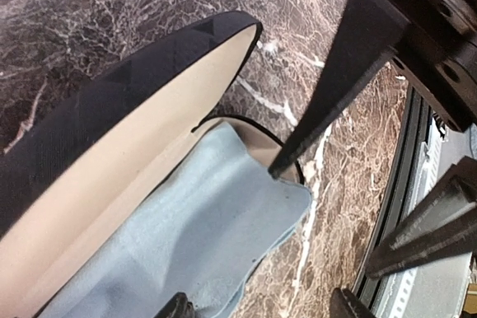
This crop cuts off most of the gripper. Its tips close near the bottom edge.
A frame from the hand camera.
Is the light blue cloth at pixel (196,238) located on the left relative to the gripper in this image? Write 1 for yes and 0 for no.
1

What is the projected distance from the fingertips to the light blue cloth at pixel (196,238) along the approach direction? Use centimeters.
2.7 centimeters

